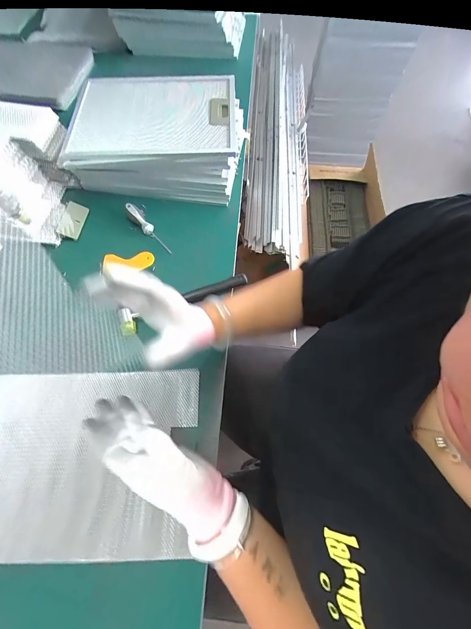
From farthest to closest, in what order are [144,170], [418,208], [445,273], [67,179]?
[67,179] > [144,170] > [418,208] > [445,273]

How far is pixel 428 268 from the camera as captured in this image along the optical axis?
22.6 centimetres

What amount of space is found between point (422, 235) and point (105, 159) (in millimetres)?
578

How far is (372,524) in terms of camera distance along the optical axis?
214 mm

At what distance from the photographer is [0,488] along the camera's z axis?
0.424m

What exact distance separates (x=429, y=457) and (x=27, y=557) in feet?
1.638

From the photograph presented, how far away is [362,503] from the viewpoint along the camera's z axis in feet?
0.737

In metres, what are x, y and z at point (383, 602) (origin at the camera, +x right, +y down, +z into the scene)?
(0.098, 0.191, 0.193)

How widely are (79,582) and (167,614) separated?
13.3 centimetres

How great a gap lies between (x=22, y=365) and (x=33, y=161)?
41.6 cm

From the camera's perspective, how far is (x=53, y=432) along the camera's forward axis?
0.455 meters

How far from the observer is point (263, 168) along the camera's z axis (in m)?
1.036

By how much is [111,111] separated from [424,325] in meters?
0.806

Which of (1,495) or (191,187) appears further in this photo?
(191,187)

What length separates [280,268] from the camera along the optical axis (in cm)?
130.6

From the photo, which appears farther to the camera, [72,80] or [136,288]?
[72,80]

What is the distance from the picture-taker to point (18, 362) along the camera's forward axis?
0.591 metres

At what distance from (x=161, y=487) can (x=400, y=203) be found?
7.535ft

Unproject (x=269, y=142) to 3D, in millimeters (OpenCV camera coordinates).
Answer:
(115, -590, 999)

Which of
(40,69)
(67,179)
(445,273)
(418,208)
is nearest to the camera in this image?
(445,273)

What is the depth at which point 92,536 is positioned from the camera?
0.390 meters

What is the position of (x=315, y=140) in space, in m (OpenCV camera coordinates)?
(0.415, -0.903, 1.512)

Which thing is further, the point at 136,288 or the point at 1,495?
the point at 1,495
